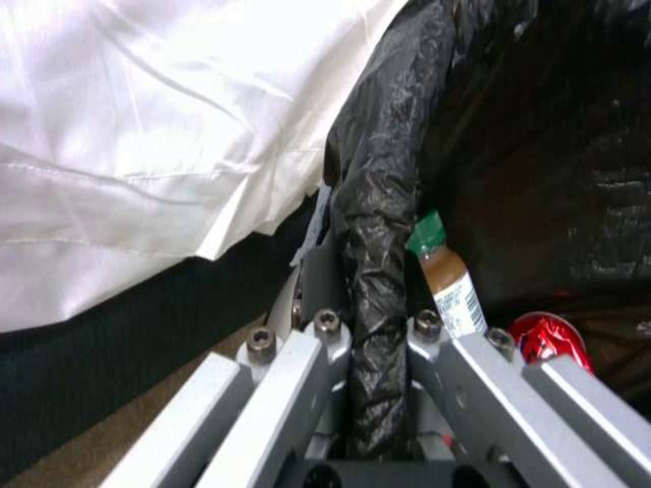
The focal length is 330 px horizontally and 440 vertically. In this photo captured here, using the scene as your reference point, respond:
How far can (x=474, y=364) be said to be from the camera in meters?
0.078

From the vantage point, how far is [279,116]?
0.226 metres

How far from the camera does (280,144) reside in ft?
0.801

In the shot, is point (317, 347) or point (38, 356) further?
point (38, 356)

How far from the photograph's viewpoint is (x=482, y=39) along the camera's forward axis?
131 mm

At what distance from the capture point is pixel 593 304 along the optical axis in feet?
0.673

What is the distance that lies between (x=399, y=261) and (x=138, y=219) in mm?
161

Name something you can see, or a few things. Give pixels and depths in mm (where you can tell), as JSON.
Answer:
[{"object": "black bag", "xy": [380, 190], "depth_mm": 102}, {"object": "green-capped bottle", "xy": [451, 282]}, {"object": "crushed red wrapper", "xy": [548, 336]}]

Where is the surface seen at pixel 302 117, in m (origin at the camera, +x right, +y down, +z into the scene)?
(-0.017, -0.070, 0.248)

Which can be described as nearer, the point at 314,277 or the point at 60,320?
the point at 314,277

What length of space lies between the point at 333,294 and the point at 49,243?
175 mm

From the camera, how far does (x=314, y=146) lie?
273 millimetres

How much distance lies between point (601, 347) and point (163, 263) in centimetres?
29.2

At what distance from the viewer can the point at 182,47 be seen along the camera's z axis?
16.5 centimetres

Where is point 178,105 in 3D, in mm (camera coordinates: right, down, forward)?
(-77, -55, 175)

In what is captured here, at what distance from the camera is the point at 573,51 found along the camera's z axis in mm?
148

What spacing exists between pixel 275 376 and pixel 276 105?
0.173 metres

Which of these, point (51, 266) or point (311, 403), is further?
point (51, 266)
